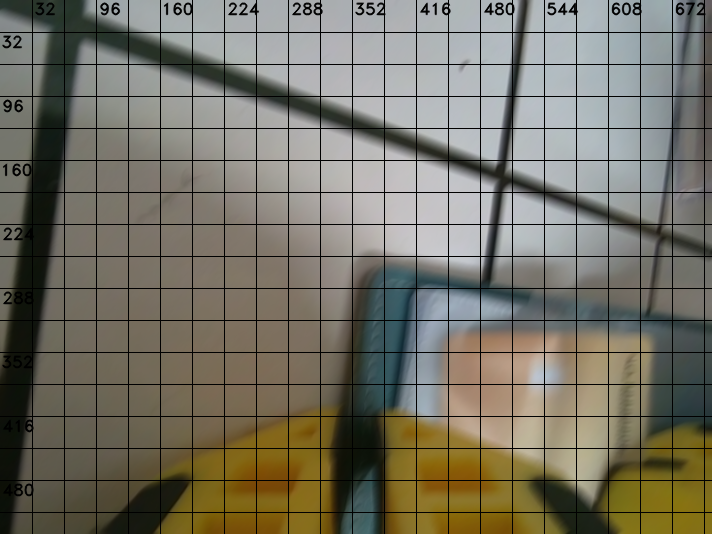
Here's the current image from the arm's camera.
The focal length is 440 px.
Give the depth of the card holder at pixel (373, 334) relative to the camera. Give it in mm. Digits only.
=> 95
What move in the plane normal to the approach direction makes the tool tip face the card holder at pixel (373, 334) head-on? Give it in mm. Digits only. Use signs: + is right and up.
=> (+3, +18)
